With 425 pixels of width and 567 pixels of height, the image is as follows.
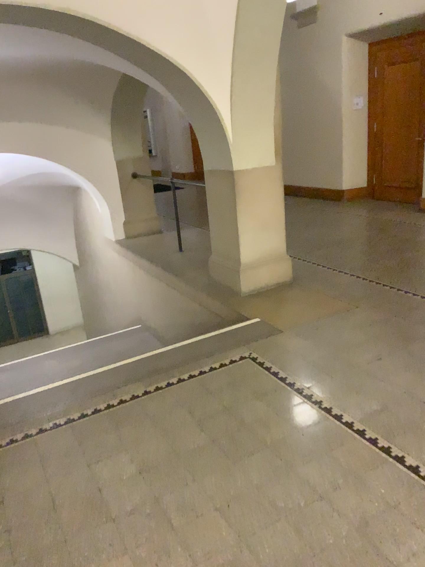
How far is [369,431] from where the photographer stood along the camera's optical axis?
237 cm

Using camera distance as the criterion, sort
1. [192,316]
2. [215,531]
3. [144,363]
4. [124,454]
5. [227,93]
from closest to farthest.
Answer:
[215,531]
[124,454]
[144,363]
[227,93]
[192,316]

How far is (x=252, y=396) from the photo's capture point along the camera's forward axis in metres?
2.77

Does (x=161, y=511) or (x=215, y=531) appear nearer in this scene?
(x=215, y=531)

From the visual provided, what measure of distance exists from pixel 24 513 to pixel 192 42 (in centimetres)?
324

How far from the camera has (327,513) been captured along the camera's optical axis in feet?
6.28

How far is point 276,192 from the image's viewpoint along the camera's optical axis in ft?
14.3

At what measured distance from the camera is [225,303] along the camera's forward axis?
435 cm

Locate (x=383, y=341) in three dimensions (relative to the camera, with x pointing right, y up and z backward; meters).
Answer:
(1.19, -0.44, -3.26)

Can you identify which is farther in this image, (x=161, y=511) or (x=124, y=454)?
(x=124, y=454)

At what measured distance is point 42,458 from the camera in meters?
2.43

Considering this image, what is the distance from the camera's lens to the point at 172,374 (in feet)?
10.2

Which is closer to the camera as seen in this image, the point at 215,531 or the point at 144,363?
the point at 215,531

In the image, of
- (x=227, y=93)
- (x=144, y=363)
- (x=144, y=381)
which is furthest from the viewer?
(x=227, y=93)

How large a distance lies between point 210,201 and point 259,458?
2794 millimetres

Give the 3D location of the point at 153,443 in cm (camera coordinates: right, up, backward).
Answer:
(-31, -87, -245)

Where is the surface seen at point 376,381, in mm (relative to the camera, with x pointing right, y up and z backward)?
(980, -616, -2793)

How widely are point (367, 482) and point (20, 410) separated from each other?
78.8 inches

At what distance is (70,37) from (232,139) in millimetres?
1499

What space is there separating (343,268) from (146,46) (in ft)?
9.12

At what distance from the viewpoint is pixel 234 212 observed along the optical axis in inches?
166

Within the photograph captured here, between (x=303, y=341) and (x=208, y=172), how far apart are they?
189 cm

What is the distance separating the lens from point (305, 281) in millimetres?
4551
